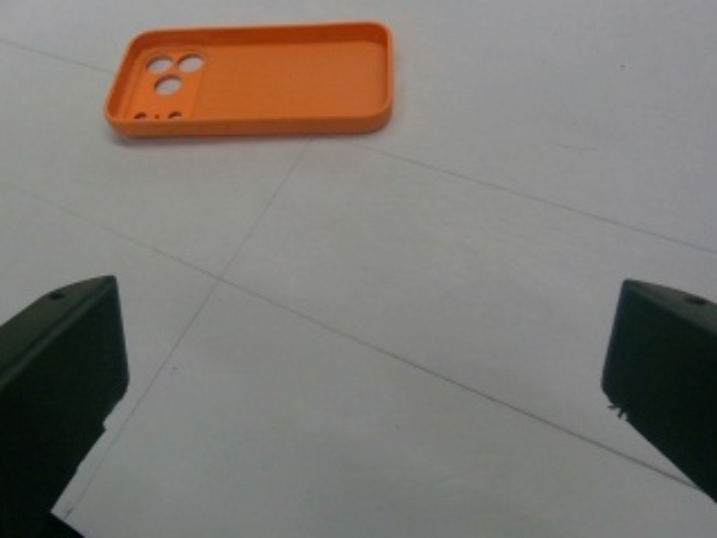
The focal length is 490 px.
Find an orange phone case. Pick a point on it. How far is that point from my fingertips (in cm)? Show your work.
Where the fingertips would meet: at (355, 297), depth ≈ 11.2 cm
Orange phone case: at (261, 79), depth ≈ 27.4 cm
Forward = object depth − fingertip depth = 27.4 − 11.2 = 16.2 cm
Right of the fingertips ≈ -4.1 cm
Down from the fingertips ≈ -11.3 cm
Straight-line distance = √(forward² + right² + down²) = √(16.2² + (-4.1)² + (-11.3)²) = 20.2 cm
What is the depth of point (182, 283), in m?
0.220
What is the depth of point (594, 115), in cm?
23.6
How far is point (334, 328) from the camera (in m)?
0.201
